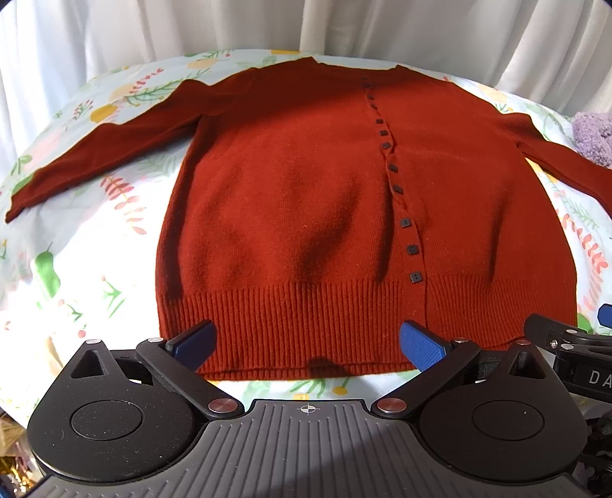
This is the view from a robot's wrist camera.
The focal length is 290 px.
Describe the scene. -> A garment is spread out flat with its sleeves stretched to both sides, on a pale cloth printed with plants and fruit. A black gripper with two blue-tipped fingers reaches in from the bottom, and part of another black device shows at the right. Pale curtains hang behind, and something fluffy and lilac sits near the right edge.
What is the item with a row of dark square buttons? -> It is a rust-red knitted cardigan.
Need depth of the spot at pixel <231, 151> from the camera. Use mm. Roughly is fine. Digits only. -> 310
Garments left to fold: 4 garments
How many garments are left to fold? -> There are 4 garments left to fold.
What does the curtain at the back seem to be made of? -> Thin, pale fabric
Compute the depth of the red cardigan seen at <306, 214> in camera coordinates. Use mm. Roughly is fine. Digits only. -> 261
